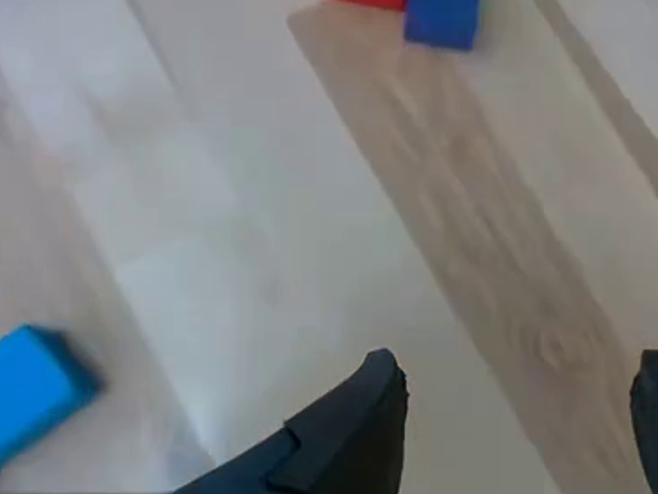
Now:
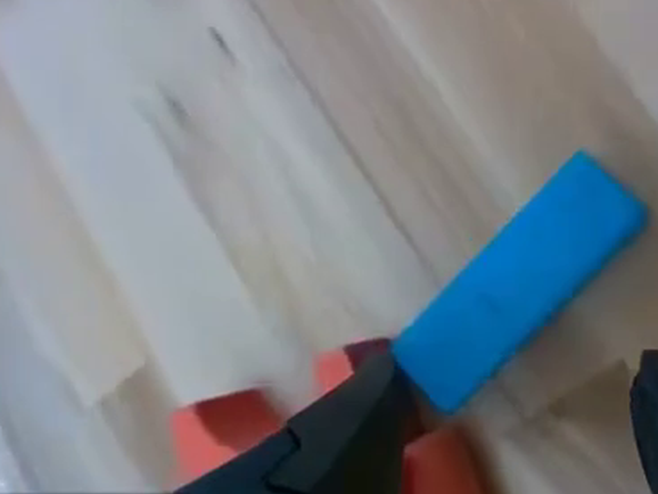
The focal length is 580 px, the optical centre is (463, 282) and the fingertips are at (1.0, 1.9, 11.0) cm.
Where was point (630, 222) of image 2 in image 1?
[66, 398]
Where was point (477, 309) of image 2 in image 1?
out of view
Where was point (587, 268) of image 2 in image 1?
[8, 437]
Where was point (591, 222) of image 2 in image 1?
[20, 394]
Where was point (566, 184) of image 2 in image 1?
out of view
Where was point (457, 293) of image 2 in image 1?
out of view
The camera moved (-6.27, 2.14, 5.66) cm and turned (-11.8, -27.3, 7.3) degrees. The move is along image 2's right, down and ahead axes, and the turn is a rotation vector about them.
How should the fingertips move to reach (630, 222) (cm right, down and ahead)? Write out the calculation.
In image 1: (66, 398)
Lens distortion: small
With the camera's turn undone = (66, 398) rotated by (11.8, 27.3, -7.3) degrees = (402, 291)
Parallax in x = 402 - 630 = -228 px
Pixels from centre = 402 - 463 = -61 px
Depth = (focal length * move right - pixels from centre * move ahead) / parallax = (580 * (-6.27) - (-61) * 5.66) / (-228) = (-3636.6 - (-345.26)) / (-228) = -3291.34 / (-228) = 14.4 cm
Right of the camera = (x - centre x) * depth / focal length = (630 - 463) * 14.4 / 580 = 4.1 cm
Down from the camera = (y - centre y) * depth / focal length = (222 - 282) * 14.4 / 580 = -1.5 cm
From the fingertips = (right, down, depth) - fingertips = (4.1, -1.5, 14.4) - (1.0, 1.9, 11.0) = (3.1, -3.4, 3.4) cm
Is that point where the fingertips would close? no
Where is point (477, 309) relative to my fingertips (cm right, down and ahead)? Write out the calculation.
In image 1: out of view, so can't triangulate
Depth: about 15.1 cm
Right of the camera = (x - centre x) * depth / focal length = (477 - 463) * 15.1 / 580 = 0.4 cm
Down from the camera = (y - centre y) * depth / focal length = (309 - 282) * 15.1 / 580 = 0.7 cm
From the fingertips = (right, down, depth) - fingertips = (0.4, 0.7, 15.1) - (1.0, 1.9, 11.0) = (-0.6, -1.2, 4.1) cm
Is that point where the fingertips would close? no
